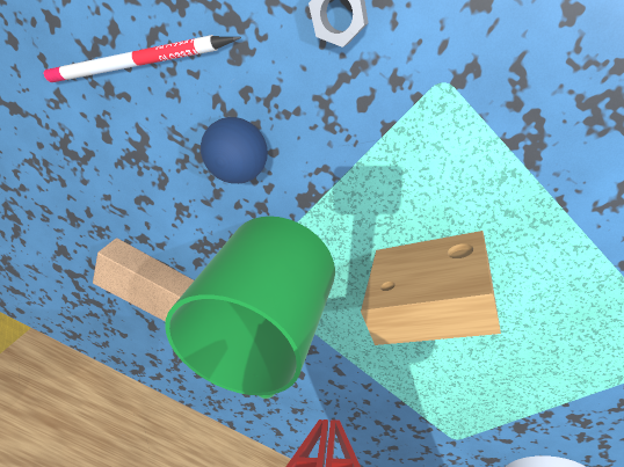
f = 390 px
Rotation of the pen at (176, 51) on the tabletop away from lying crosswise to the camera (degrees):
13
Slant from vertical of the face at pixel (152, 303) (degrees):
90
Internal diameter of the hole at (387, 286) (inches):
0.4
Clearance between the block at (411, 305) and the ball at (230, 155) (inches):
3.8
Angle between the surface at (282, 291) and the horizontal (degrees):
90
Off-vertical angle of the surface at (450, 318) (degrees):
90
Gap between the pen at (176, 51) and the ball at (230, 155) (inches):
1.4
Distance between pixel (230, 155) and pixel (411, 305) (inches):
5.3
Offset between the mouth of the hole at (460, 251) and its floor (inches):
0.2
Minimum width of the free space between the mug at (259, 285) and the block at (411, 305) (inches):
1.4
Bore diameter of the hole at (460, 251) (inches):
0.6
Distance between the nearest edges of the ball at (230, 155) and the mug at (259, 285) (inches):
1.4
